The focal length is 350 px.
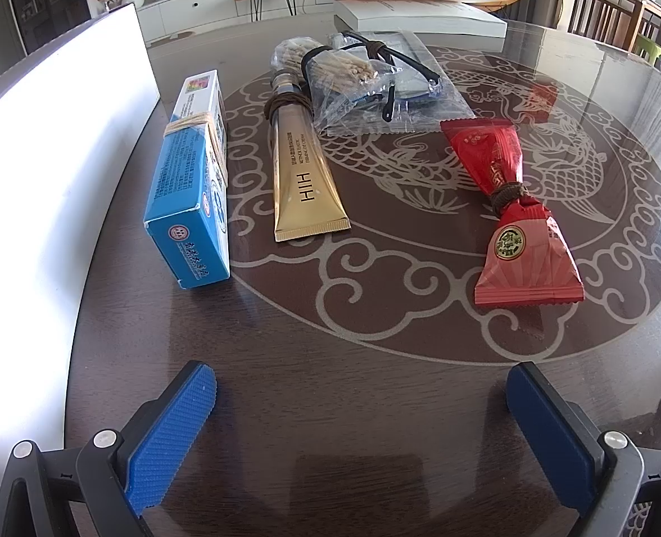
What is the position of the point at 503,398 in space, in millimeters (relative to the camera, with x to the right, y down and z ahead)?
(59, 46, 103)

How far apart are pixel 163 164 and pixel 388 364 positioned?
0.118 m

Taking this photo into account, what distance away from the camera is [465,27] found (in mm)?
327

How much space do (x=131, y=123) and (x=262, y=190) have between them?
0.457 ft

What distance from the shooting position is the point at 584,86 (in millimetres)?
255

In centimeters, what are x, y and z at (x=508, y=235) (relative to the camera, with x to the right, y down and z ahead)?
(6.8, -1.3, 12.1)

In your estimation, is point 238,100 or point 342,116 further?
point 238,100

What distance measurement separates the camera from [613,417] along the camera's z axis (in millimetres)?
90

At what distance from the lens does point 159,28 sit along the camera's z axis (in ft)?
6.460

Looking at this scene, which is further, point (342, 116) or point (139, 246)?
point (342, 116)

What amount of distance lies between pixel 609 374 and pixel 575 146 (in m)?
0.167

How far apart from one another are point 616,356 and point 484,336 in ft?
0.209

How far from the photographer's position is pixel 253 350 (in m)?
0.123

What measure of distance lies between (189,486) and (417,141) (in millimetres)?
203

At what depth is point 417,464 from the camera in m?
0.094

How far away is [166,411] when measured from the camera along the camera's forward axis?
8.0 cm

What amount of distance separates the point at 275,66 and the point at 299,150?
0.123 meters

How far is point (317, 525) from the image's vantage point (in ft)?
0.279

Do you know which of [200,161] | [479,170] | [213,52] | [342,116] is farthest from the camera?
[213,52]

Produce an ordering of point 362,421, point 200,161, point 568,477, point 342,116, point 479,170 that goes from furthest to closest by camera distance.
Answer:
point 342,116 → point 479,170 → point 200,161 → point 362,421 → point 568,477

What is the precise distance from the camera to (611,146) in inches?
7.46

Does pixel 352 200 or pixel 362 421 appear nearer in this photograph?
pixel 362 421

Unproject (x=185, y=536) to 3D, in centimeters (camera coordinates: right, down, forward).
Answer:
(-5.0, 8.8, 8.2)
